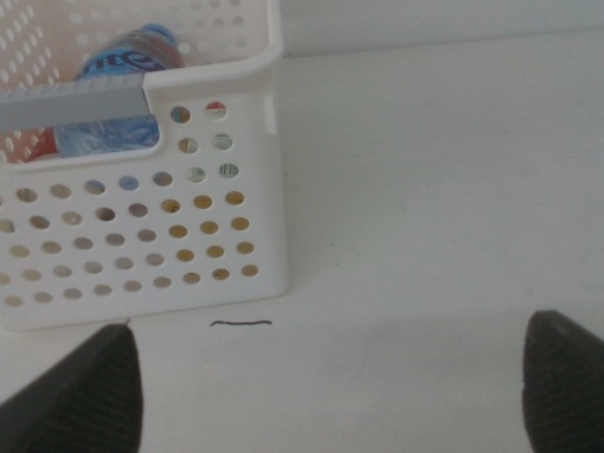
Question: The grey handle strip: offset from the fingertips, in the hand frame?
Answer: 10.5 cm to the left, 2.0 cm up, 14.1 cm forward

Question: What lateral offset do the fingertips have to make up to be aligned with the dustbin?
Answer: 10.3 cm to the left

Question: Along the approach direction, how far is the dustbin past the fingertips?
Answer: 17.6 cm

